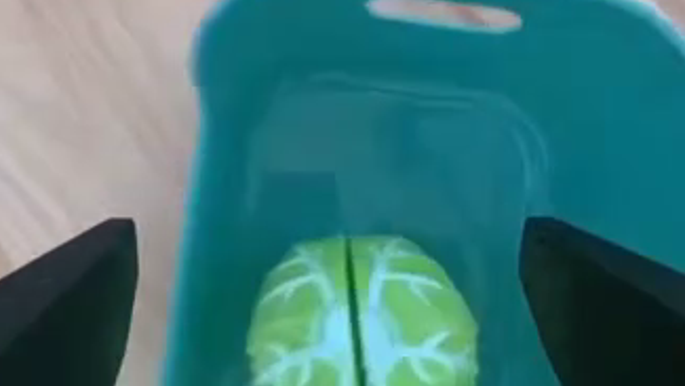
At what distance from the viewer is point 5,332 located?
0.222 ft

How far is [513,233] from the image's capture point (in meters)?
0.183

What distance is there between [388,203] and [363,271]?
3.4 cm

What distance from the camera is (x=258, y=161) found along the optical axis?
0.584 ft

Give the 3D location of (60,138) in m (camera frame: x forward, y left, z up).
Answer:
(0.176, 0.076, 0.015)

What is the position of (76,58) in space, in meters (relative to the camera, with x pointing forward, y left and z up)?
(0.176, 0.072, 0.036)

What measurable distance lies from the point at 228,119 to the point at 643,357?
0.108m

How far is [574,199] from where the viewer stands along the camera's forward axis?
17.6 centimetres

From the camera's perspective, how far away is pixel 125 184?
0.581 feet

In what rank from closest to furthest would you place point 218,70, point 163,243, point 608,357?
point 608,357 → point 218,70 → point 163,243

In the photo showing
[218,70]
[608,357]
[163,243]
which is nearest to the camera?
[608,357]

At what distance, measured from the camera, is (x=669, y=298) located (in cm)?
8.3

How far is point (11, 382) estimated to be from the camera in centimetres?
6.7

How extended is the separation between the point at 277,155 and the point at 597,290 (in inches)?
4.03

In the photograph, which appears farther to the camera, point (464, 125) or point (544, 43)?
point (464, 125)

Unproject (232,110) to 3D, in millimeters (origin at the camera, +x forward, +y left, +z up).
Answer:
(166, 27, 20)

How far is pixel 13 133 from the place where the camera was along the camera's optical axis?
0.174m

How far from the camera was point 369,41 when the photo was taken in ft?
0.532

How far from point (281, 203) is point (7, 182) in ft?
0.241

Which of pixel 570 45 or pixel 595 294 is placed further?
pixel 570 45

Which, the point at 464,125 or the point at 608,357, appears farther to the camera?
the point at 464,125

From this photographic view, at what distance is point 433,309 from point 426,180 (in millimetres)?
42

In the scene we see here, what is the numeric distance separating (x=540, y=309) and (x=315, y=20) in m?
0.079
